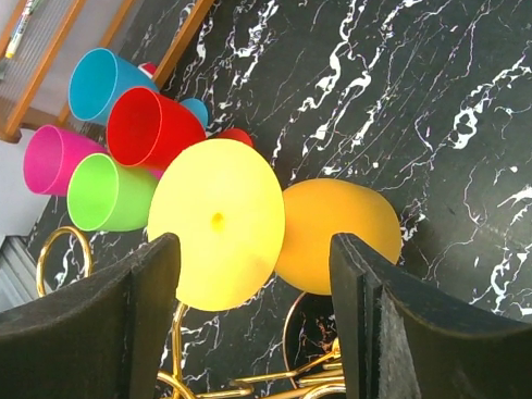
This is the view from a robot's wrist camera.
- Of left or right, which half of the picture contains the green cup at 99,198?
= left
- Does the red cup at 138,122 fall inside the right half of the frame?
= no
